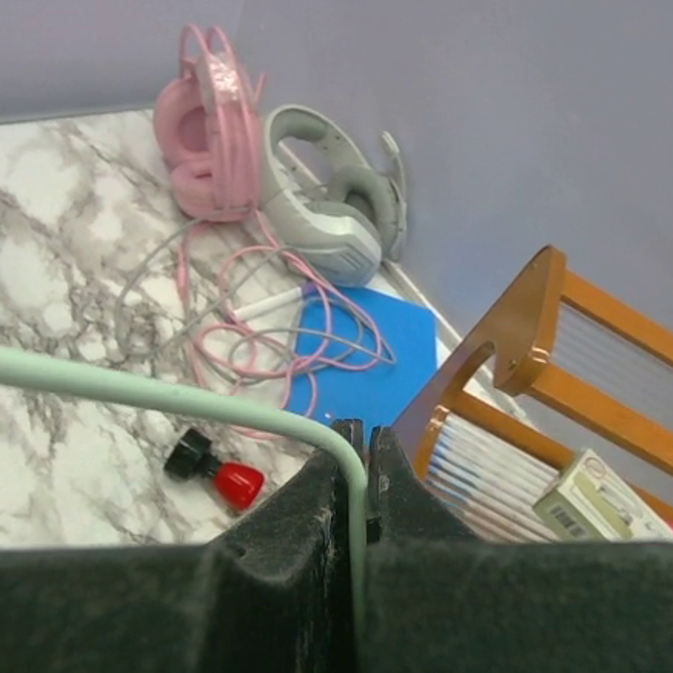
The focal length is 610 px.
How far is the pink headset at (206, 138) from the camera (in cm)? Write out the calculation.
Real span ≈ 17.7 cm
Endpoints: (205, 219), (209, 29)
Span in the image = √((209 − 205)² + (219 − 29)²) = 190 px
Distance from the camera = focal length × real span / span in the image = 610 × 17.7 / 190 = 56.8 cm
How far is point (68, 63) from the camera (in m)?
0.683
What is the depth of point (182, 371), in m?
0.555
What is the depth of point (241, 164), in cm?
55.8
